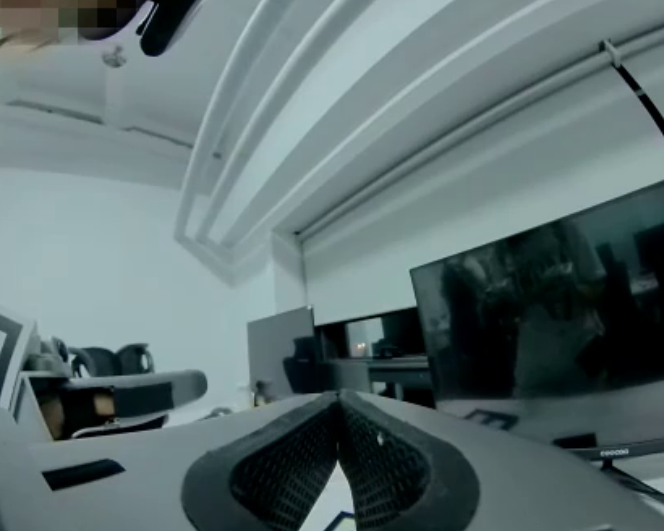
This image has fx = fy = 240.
the point at 248,183 depth (from camera) = 1.51 metres
the point at 429,81 camera distance = 0.68 metres
camera-to-point at 250,254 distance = 1.71 metres
nearer the camera, the point at 321,94 or the point at 441,138 = The point at 441,138
distance from camera to the point at 258,157 = 1.32 metres
the point at 214,360 depth estimate = 1.69 metres
dist the point at 258,157 to the point at 441,138 = 0.97 metres
